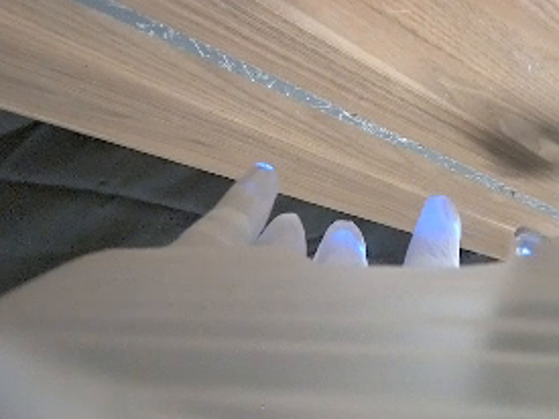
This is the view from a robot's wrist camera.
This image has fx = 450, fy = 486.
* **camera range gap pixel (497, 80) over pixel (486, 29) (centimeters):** 4.3
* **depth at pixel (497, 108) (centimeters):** 32.2
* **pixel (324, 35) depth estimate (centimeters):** 28.3
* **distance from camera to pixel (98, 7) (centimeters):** 30.4
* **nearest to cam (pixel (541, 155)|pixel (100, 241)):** pixel (541, 155)
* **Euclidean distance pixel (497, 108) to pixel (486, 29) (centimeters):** 9.5
